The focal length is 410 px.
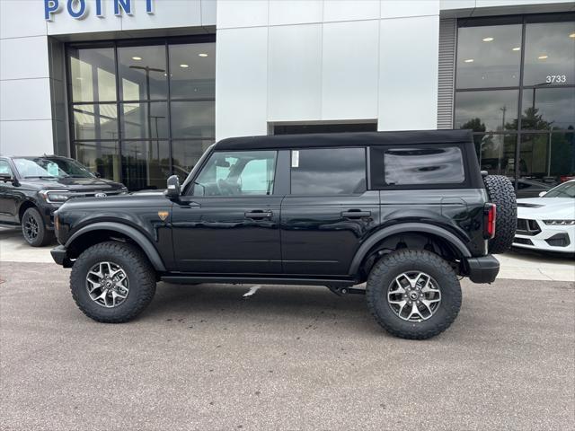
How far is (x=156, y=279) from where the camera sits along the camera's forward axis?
4.26 metres

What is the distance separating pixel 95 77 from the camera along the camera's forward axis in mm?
13727

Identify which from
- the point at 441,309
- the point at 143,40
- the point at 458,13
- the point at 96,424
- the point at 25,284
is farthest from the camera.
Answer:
the point at 143,40

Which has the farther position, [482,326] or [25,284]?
[25,284]

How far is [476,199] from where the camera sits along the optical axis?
350cm

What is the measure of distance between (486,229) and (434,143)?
864 mm

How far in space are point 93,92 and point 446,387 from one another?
14.3m

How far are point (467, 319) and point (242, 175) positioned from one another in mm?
2694

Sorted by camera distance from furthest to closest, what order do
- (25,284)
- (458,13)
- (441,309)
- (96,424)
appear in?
(458,13), (25,284), (441,309), (96,424)

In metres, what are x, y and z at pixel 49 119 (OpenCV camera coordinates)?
(-7.20, -2.90, 12.53)

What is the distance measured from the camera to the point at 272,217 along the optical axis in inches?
148

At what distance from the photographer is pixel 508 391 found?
2822 mm

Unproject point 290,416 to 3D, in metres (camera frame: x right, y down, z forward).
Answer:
(0.02, 1.24, 2.54)

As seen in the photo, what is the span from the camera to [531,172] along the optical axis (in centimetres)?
1112

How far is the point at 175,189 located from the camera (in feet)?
12.6

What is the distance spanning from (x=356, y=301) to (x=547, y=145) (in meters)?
9.28

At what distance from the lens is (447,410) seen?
8.52 ft

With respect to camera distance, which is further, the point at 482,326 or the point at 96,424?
the point at 482,326

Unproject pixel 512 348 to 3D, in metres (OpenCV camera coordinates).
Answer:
(1.90, 1.13, 3.49)

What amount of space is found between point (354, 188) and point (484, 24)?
9.99 meters

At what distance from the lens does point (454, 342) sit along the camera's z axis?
3.62m

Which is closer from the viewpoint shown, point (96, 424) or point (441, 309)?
point (96, 424)

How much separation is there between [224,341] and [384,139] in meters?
2.31
